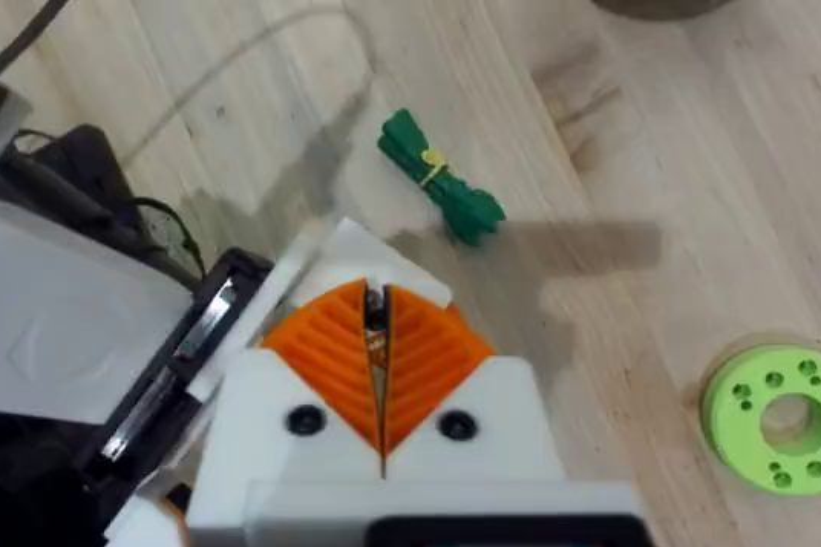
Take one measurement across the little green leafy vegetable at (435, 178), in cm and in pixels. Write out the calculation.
True size ≈ 9.7 cm
Opposite edges: (383, 125), (491, 234)
Size in pixels = √((491 - 383)² + (234 - 125)²) = 153 px
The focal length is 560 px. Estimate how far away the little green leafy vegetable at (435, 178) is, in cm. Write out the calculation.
Depth = focal length · true size / size in pixels = 560 · 9.7 / 153 = 35.5 cm
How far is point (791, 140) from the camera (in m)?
0.34
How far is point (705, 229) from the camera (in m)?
0.35
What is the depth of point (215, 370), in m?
0.20
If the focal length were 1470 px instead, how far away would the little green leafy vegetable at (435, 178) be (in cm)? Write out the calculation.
Depth = focal length · true size / size in pixels = 1470 · 9.7 / 153 = 93.2 cm
